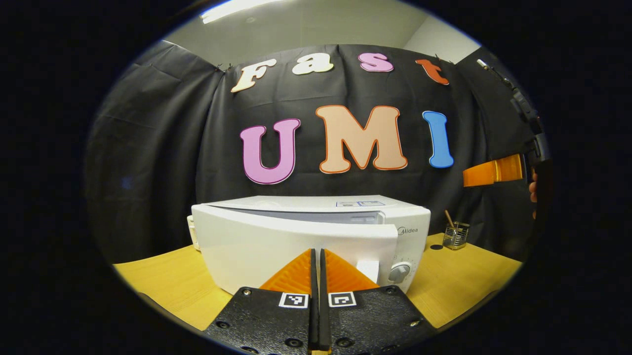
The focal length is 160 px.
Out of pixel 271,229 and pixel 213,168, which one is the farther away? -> pixel 213,168
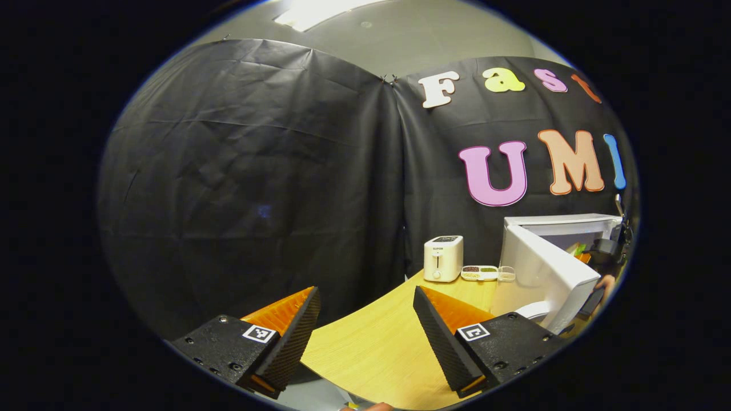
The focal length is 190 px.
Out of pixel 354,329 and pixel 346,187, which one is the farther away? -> pixel 346,187
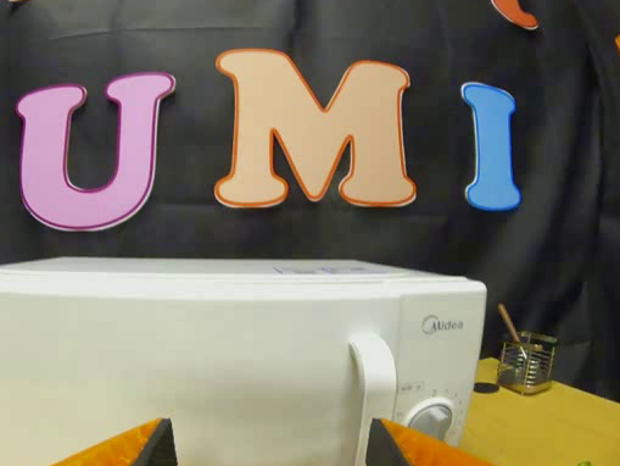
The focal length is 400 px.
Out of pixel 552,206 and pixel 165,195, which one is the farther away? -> pixel 552,206
